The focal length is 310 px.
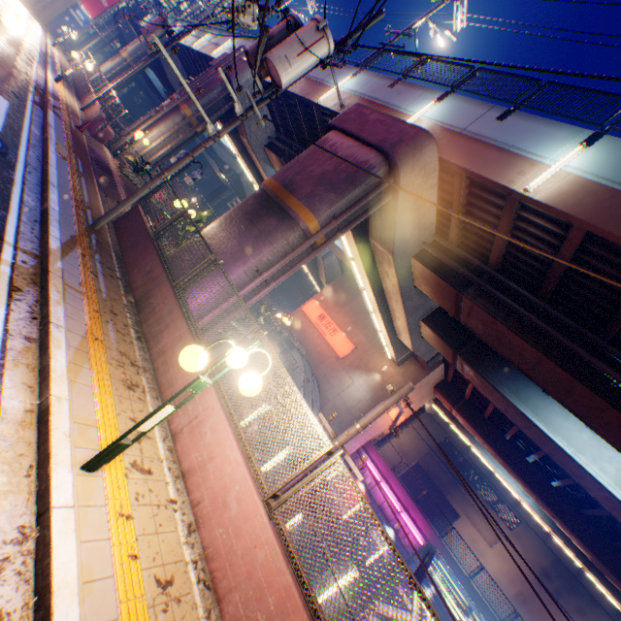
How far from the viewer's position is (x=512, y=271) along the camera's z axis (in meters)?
10.2

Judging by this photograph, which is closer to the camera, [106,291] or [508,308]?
[106,291]

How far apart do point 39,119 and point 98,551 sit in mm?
14563

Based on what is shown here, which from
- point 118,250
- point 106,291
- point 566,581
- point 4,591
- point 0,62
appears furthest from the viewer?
point 566,581

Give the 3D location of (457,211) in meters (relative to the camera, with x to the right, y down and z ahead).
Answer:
(4.89, -3.31, 10.34)

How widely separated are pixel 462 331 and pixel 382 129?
33.9ft

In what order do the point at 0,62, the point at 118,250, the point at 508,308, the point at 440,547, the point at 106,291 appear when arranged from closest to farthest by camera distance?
the point at 106,291 → the point at 118,250 → the point at 508,308 → the point at 0,62 → the point at 440,547

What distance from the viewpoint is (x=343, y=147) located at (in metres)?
10.3

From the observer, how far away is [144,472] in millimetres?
4238

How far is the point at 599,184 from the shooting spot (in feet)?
23.9

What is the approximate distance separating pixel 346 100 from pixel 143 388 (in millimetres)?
13611

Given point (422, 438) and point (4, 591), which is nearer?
point (4, 591)

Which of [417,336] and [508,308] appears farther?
[417,336]

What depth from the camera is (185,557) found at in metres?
3.90

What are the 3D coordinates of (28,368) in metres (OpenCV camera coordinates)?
(-3.64, 0.75, 4.01)

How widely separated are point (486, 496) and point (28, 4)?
75.7 m

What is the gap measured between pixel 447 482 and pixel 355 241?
40115 millimetres

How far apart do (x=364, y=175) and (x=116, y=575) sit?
9.86m

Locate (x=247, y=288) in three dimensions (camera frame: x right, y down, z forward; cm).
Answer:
(-188, -66, 935)

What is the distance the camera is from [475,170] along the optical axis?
28.9 ft

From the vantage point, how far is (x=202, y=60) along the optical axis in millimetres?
26547

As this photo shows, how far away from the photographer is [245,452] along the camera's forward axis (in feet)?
15.1

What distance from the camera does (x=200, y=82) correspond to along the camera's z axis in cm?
1861
